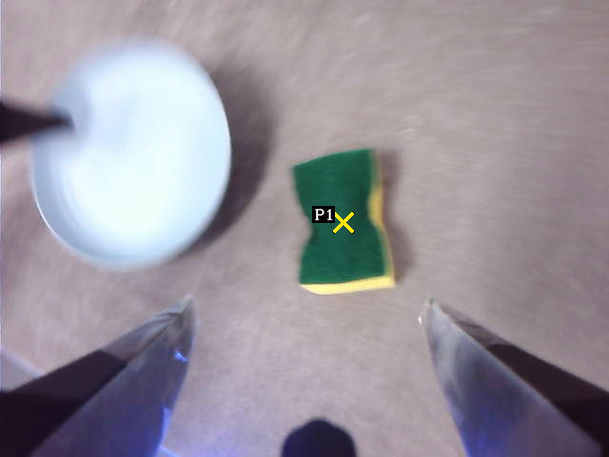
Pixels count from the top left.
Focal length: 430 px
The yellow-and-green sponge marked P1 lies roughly 8 in from the fingertips.
